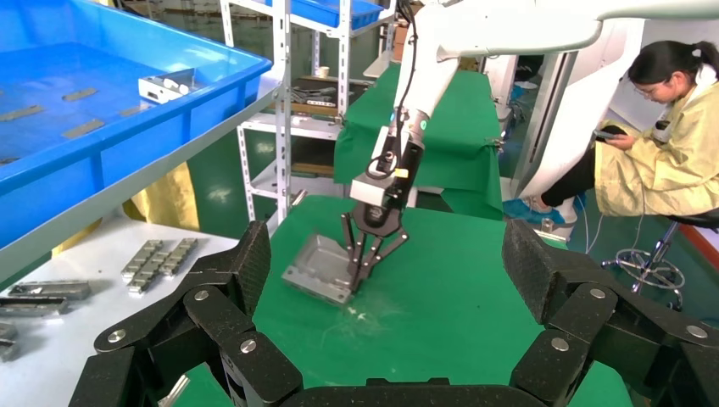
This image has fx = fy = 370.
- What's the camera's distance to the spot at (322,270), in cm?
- 57.0 cm.
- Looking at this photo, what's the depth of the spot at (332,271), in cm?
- 57.0 cm.
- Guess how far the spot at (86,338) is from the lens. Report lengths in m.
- 0.512 m.
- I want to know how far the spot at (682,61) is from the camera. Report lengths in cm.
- 131.2 cm.
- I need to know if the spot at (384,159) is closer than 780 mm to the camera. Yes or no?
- Yes.
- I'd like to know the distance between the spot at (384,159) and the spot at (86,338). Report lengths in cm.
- 48.5 cm.
